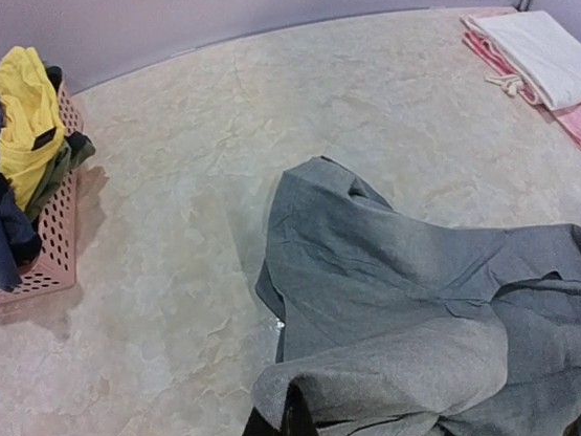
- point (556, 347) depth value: 250 mm
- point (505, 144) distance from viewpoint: 426 mm
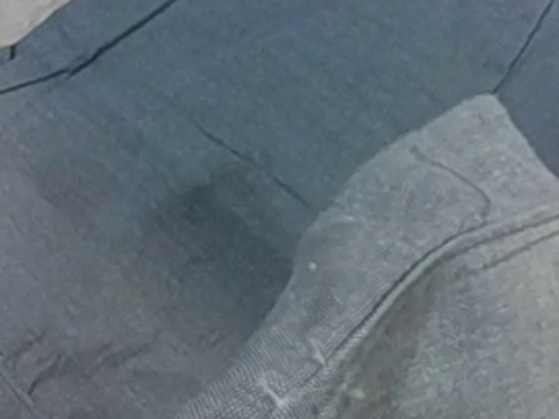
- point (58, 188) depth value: 479 mm
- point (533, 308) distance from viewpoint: 115 mm
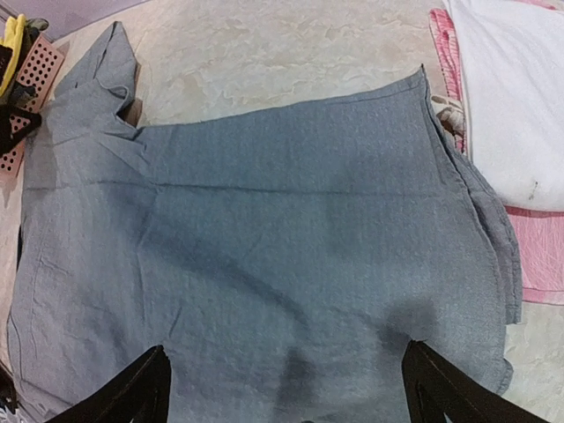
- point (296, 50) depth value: 296 mm
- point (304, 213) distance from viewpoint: 252 mm
